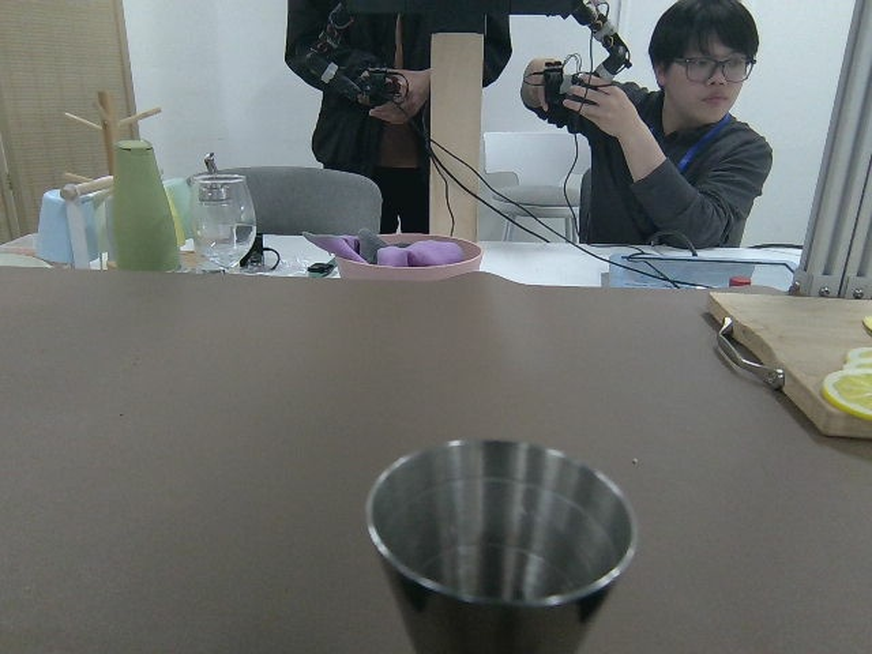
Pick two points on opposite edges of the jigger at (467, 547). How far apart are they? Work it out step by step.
True span ≈ 4.3 cm
Edges: (375, 547), (634, 547)
Apparent span = 634 - 375 = 259 px
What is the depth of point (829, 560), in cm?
27.0
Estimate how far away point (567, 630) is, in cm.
9.8
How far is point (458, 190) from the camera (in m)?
1.21
